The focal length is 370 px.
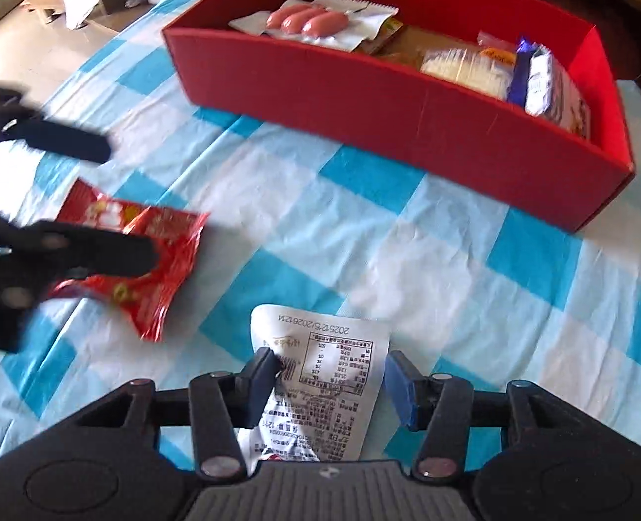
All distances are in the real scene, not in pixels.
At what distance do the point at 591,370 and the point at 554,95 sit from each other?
155 millimetres

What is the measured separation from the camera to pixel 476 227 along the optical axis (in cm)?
19.7

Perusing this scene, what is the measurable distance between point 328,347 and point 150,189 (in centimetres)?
15.8

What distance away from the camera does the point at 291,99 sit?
204mm

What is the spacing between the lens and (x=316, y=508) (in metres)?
0.046

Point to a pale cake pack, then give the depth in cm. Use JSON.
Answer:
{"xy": [463, 68], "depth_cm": 18.9}

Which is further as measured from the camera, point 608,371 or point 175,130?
point 175,130

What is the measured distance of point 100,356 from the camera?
175mm

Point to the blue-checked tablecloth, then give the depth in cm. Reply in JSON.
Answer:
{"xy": [448, 265], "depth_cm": 18.9}

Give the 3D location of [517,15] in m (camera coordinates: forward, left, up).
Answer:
(0.228, -0.165, 0.211)

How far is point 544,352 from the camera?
0.543 feet

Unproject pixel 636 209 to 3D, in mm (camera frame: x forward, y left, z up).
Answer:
(196, -233, 41)

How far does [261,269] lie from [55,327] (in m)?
0.138

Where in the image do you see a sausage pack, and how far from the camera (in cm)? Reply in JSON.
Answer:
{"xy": [310, 21], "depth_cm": 19.6}

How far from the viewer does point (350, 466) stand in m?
0.056

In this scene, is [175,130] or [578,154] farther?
[175,130]

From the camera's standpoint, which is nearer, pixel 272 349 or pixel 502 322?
pixel 272 349

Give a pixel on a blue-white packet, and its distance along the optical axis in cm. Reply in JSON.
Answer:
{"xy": [535, 72], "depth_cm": 17.0}

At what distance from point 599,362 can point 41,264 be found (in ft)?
0.843

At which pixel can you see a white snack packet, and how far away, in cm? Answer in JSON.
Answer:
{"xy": [325, 383], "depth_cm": 13.7}

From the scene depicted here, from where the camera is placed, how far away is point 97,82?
27.1cm

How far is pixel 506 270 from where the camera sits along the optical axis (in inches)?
7.31

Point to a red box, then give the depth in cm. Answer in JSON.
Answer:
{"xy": [399, 106], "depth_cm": 17.6}
